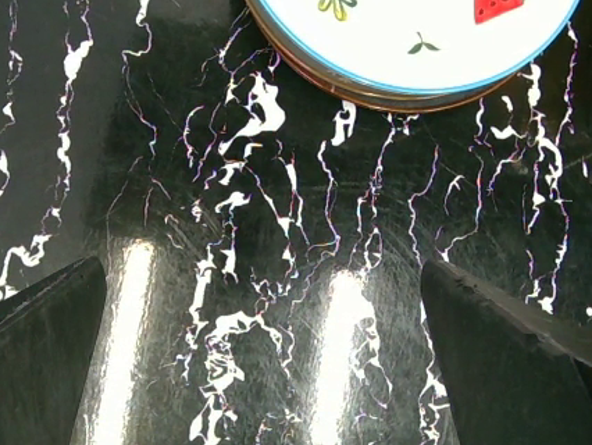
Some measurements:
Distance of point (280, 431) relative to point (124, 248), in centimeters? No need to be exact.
approx. 15 centimeters
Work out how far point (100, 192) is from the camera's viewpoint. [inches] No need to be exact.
approx. 13 inches
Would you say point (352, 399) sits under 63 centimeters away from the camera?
yes
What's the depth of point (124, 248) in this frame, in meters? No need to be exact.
approx. 0.34 meters
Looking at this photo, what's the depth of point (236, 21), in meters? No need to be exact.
approx. 0.35 meters
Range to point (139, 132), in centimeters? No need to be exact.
approx. 34 centimeters
